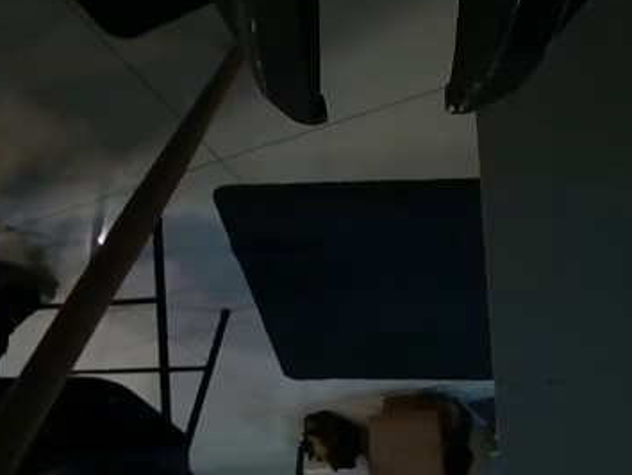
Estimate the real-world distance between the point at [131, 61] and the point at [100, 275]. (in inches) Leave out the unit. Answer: 17.2
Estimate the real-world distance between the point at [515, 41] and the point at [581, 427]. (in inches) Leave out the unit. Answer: 16.1
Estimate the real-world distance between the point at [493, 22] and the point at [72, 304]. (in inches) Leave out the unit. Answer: 27.8
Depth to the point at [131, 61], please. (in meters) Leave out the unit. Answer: 1.053
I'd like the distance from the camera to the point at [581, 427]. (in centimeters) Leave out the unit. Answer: 44.0
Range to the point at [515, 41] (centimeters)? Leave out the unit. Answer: 8.2
